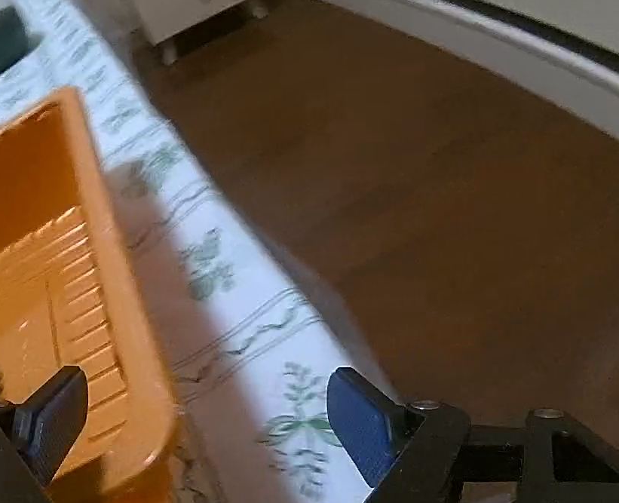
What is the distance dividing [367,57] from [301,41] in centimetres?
26.6

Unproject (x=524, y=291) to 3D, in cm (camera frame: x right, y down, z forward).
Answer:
(32.4, 5.9, 80.4)

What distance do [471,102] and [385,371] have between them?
2.106ft

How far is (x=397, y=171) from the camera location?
41.69 inches

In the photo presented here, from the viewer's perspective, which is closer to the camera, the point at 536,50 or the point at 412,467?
the point at 412,467

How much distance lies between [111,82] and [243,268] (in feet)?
0.919

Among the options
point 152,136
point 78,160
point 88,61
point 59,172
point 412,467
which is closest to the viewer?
point 412,467

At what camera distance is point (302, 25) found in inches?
64.32

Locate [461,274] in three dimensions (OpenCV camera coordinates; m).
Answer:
(0.238, 0.036, 0.857)

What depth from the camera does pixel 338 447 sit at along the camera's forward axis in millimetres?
165

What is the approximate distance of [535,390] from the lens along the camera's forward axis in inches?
27.33

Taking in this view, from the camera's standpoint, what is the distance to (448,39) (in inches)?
49.09

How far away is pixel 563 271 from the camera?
805mm

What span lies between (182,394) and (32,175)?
18.1cm

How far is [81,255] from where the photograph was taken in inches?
11.04

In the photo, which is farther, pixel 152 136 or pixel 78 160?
pixel 152 136

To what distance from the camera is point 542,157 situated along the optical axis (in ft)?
3.213

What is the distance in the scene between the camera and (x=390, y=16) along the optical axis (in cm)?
140.4

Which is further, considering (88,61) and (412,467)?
(88,61)

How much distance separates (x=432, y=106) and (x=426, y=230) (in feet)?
1.189

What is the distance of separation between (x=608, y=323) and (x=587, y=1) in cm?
56.1

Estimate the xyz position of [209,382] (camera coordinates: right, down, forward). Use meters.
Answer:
(-0.036, 0.048, 0.202)

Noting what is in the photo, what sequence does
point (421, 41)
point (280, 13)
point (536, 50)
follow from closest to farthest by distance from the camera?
1. point (536, 50)
2. point (421, 41)
3. point (280, 13)
